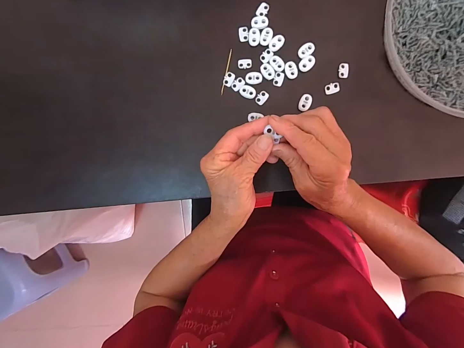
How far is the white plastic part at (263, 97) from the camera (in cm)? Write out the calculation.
Endpoints: (266, 91), (257, 103)
Real span ≈ 2.1 cm
Span in the image = √((266 − 257)² + (103 − 91)²) = 15 px
Focal length ≈ 240 px
Distance = focal length × real span ÷ span in the image = 240 × 2.1 ÷ 15 = 33.6 cm
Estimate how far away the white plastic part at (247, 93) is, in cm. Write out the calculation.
Endpoints: (238, 91), (256, 91)
Real span ≈ 2.3 cm
Span in the image = 256 − 238 = 18 px
Distance = focal length × real span ÷ span in the image = 240 × 2.3 ÷ 18 = 30.7 cm
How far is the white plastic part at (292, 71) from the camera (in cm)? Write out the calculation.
Endpoints: (291, 61), (291, 79)
Real span ≈ 2.4 cm
Span in the image = 79 − 61 = 18 px
Distance = focal length × real span ÷ span in the image = 240 × 2.4 ÷ 18 = 32.0 cm
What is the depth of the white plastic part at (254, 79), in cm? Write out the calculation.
Endpoints: (245, 78), (262, 78)
Real span ≈ 2.4 cm
Span in the image = 262 − 245 = 17 px
Distance = focal length × real span ÷ span in the image = 240 × 2.4 ÷ 17 = 33.9 cm
